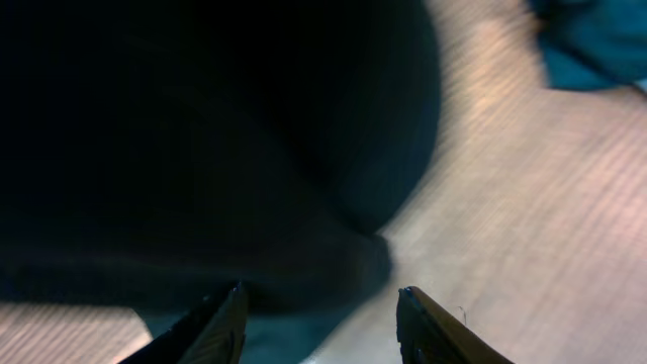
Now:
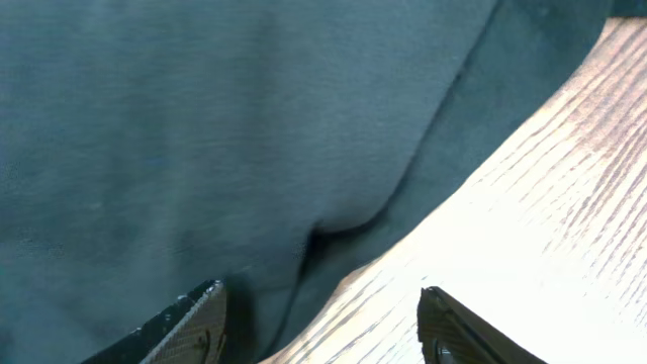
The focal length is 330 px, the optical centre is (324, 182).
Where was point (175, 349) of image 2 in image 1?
on the gripper
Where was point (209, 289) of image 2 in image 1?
on the gripper
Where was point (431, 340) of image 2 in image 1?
on the gripper
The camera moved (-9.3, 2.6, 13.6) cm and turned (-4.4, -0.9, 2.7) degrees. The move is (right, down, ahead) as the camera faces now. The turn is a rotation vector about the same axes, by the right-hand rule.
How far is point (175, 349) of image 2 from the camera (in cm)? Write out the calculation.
Same point in image 1: it moves with the camera, so can't triangulate
Estimated depth ≈ 6.7 cm
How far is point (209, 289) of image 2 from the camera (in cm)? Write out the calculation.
Same point in image 1: it moves with the camera, so can't triangulate
Estimated depth ≈ 8.6 cm
